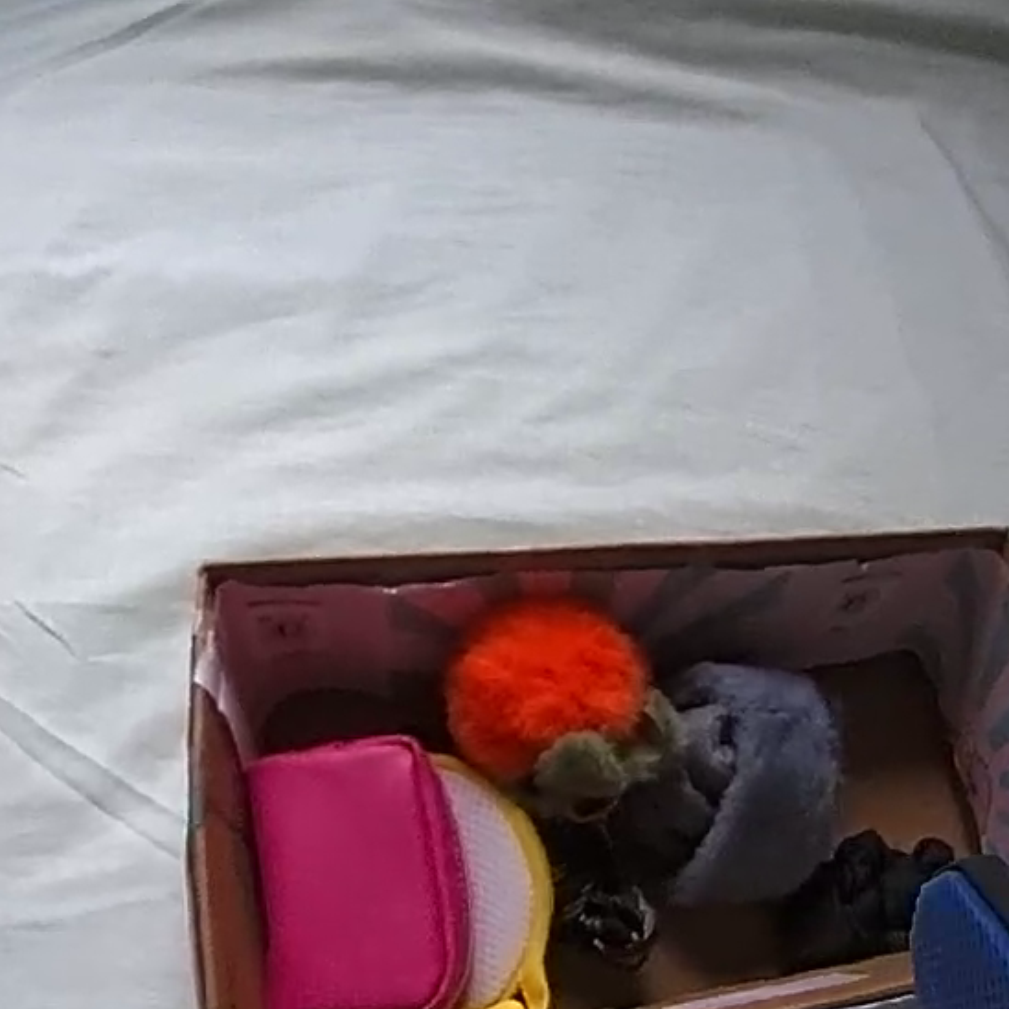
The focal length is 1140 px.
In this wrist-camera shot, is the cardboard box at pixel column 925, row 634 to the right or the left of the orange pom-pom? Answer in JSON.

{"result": "right"}

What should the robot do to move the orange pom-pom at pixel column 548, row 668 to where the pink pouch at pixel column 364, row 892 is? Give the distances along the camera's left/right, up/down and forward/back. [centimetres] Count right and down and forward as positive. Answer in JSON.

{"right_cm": -5.9, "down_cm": 6.8, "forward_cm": -2.9}

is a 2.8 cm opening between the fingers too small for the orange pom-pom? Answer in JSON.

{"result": true}

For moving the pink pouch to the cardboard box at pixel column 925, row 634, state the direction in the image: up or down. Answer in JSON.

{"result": "up"}

